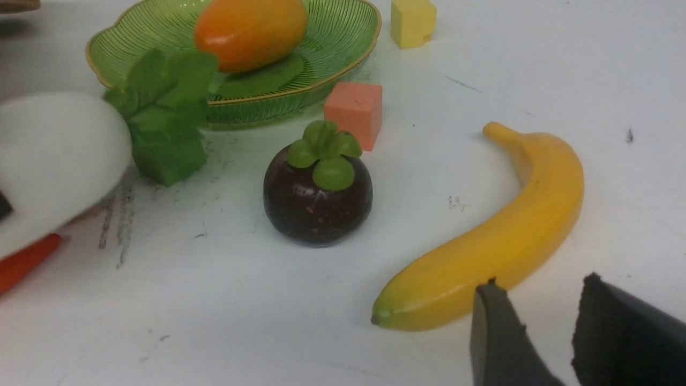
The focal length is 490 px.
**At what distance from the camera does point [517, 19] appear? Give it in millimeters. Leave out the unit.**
515

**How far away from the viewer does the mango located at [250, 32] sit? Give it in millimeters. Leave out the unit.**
420

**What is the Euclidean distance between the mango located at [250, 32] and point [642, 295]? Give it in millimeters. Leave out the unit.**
350

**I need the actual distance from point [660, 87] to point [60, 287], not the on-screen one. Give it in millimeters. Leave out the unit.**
466

